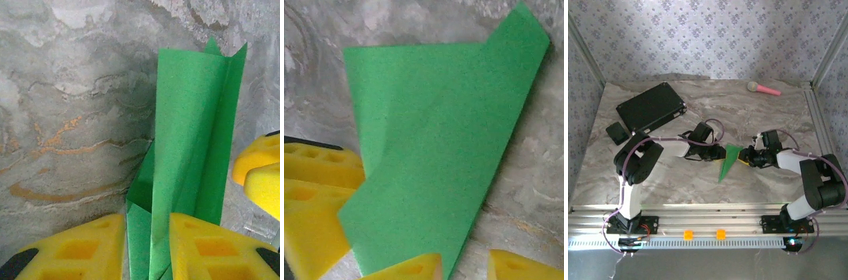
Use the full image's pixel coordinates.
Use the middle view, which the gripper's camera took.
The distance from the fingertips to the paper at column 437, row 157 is 3.8 centimeters.
